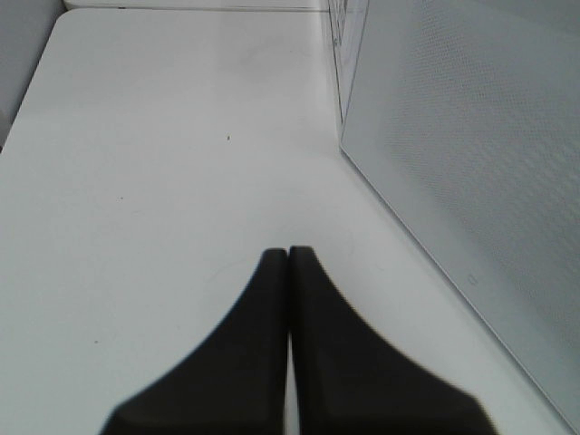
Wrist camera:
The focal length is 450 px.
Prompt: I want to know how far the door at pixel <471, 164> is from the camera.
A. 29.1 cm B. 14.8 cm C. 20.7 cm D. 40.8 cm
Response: A.

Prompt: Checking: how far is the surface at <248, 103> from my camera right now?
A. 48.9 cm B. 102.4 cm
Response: A.

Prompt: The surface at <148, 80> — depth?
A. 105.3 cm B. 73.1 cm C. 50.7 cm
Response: C.

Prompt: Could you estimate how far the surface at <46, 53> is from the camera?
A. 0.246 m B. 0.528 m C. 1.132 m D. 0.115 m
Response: B.

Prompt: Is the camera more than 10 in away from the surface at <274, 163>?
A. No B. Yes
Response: B.

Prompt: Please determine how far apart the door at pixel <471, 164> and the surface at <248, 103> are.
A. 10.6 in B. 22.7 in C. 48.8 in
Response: A.

